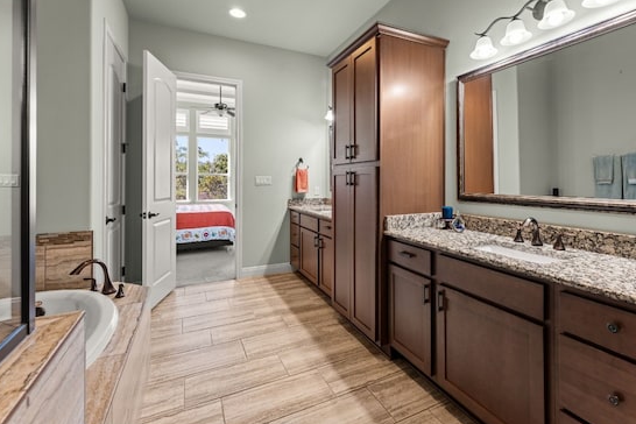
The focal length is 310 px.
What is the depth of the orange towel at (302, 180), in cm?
397.5
